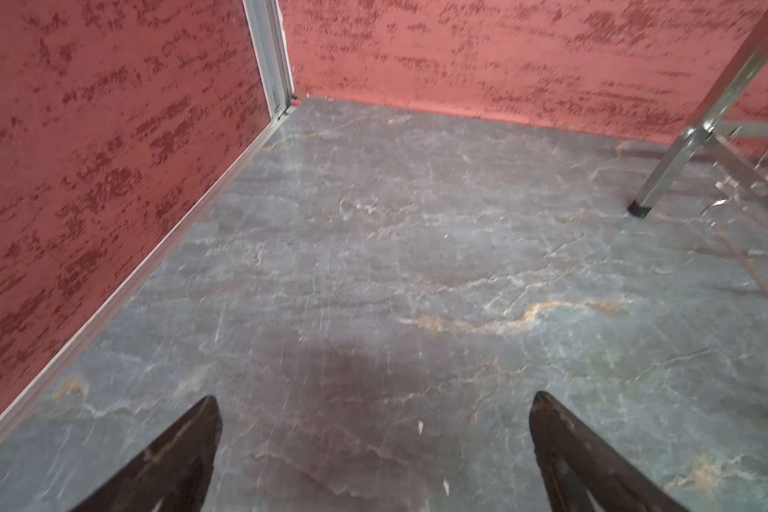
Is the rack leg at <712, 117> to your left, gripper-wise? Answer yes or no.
No

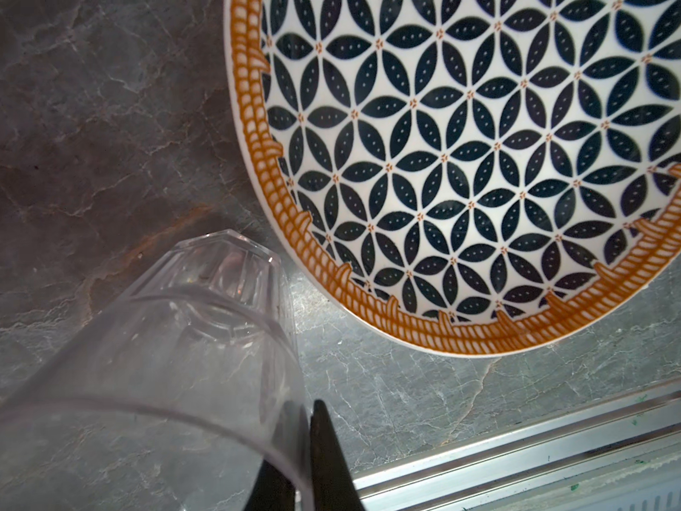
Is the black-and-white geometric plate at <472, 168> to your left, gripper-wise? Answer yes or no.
No

